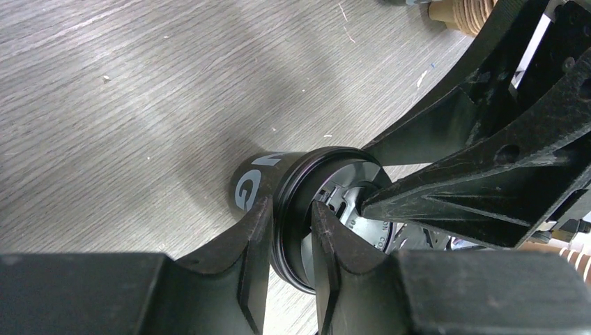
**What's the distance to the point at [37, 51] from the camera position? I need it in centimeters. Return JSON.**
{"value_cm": 15.5}

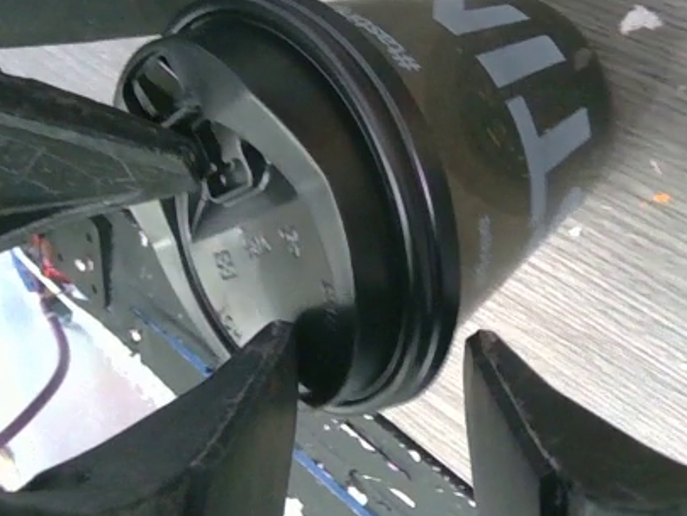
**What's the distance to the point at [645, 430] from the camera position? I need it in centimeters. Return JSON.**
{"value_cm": 22.1}

